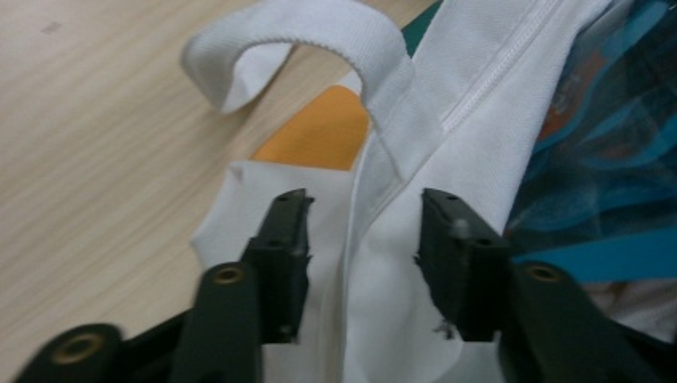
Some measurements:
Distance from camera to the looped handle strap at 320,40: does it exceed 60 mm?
Yep
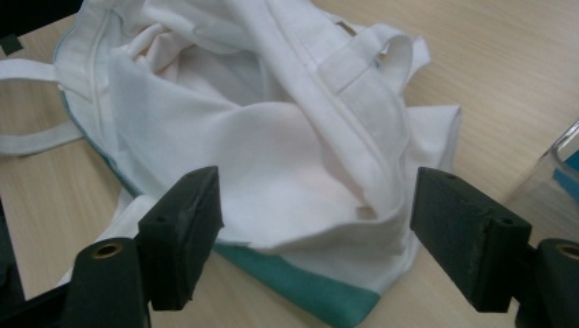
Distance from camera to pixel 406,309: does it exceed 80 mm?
Yep
